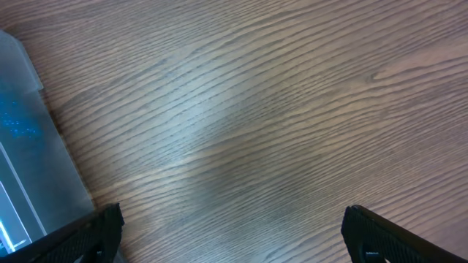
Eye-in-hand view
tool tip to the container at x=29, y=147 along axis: 0.127 metres.
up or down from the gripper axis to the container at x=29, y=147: Down.
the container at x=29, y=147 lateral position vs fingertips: Left: 0.197 metres.
